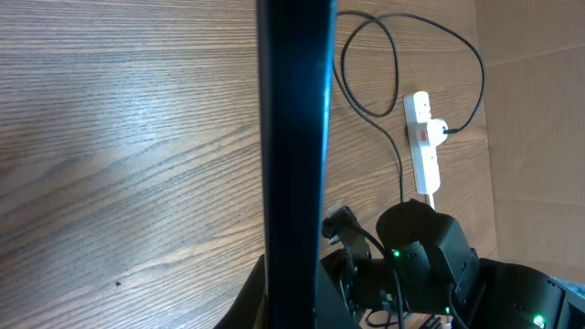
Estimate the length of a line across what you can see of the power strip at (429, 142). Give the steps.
Real size ≈ 20.2 cm
Opposite edges: (422, 92), (436, 190)
Size in the image = √((436 - 422)² + (190 - 92)²) = 99 px
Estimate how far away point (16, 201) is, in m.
0.243
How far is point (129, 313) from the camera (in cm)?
29.4
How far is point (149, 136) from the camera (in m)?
0.305
